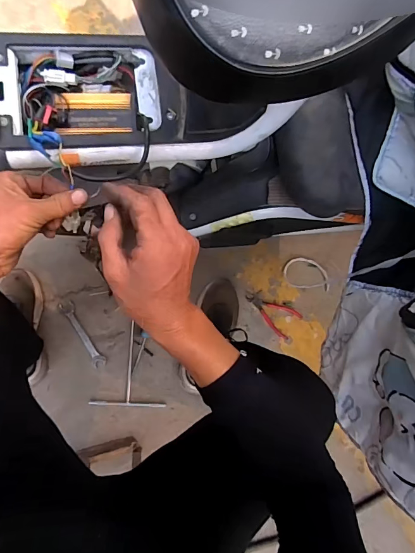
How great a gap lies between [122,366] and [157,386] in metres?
0.101

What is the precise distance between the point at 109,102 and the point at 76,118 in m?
0.050

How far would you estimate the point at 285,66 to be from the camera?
10.30 inches

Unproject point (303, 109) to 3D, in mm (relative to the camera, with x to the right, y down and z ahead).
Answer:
(150, -260, 564)

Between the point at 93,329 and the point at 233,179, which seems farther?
the point at 93,329

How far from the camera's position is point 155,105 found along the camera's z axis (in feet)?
1.464

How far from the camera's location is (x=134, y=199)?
11.88 inches

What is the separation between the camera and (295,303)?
97.9 centimetres

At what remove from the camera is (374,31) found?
274mm

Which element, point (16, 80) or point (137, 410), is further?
point (137, 410)

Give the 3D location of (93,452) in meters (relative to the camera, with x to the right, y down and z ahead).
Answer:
(-0.276, 0.425, 0.879)

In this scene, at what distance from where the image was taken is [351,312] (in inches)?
27.24

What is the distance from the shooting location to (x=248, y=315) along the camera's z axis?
0.964 metres

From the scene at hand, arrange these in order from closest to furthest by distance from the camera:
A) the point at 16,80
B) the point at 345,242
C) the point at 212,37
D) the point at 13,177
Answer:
the point at 212,37
the point at 13,177
the point at 16,80
the point at 345,242

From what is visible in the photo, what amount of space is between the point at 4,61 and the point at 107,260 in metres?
0.295

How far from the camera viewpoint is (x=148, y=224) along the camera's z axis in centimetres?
29.6

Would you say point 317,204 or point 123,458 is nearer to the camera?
point 317,204

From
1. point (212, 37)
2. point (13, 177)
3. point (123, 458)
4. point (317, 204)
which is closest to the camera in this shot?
point (212, 37)

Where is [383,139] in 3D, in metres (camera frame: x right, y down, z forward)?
(0.309, -0.241, 0.640)

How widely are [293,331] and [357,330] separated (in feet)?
1.096

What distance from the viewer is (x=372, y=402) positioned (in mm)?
588

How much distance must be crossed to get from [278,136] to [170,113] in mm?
204

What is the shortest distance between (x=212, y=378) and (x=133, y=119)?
1.094 ft
